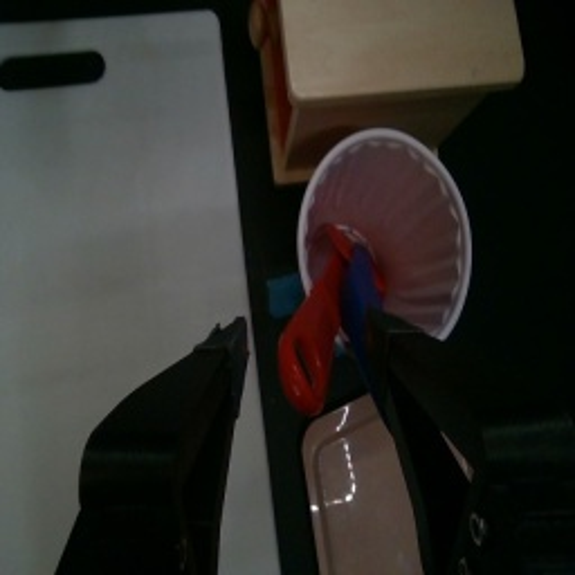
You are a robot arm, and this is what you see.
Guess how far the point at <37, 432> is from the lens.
It's about 24.0 centimetres away.

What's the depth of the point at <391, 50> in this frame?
It's 20.7 centimetres away.

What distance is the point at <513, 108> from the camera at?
I'd say 33.5 centimetres.

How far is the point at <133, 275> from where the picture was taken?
26.3 centimetres.

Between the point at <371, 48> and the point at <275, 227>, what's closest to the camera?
The point at <371, 48> is nearer.

